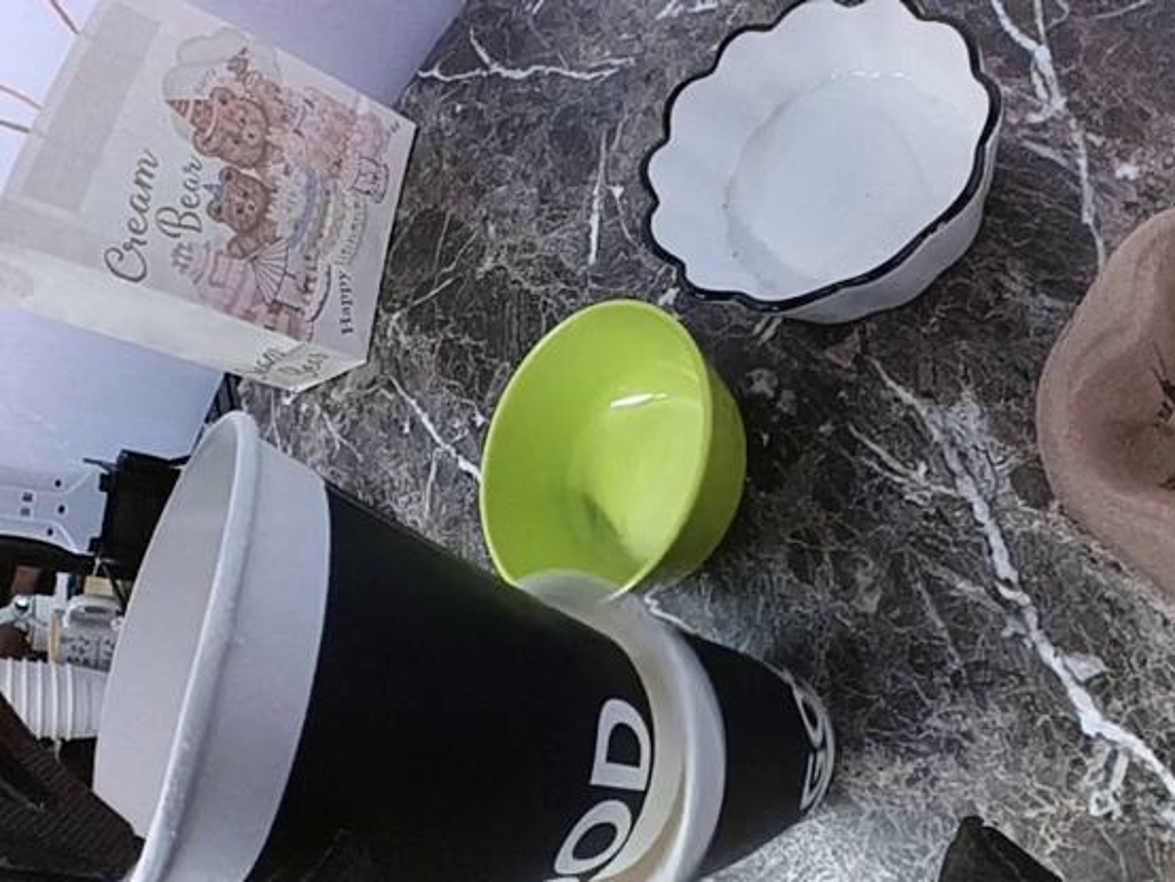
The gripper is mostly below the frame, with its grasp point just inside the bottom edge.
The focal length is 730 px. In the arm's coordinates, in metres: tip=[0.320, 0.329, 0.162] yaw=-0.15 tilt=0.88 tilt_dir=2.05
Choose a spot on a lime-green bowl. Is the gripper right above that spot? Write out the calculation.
Lime-green bowl: pixel (616, 446)
Where the gripper would land: (936, 756)
Error right in the picture ≈ -0.119 m
Error up in the picture ≈ 0.122 m
Picture right, in the arm's axes = (cos(yaw), sin(yaw)) = (cos(-0.15), sin(-0.15)) = (0.989, -0.149)
Picture up, in the arm's axes = (-sin(yaw), cos(yaw)) = (0.149, 0.989)
Move = error right × picture right + error up × picture up = -0.119 × (0.989, -0.149) + 0.122 × (0.149, 0.989) = (-0.100, 0.138) m
Goal = tip + move = (0.320, 0.329) + (-0.100, 0.138) = (0.220, 0.467) m
Distance to move = √((-0.100)² + 0.138²) = 0.170 m
Lined up (within 0.02 m)? 0.170 ≥ 0.02, so no
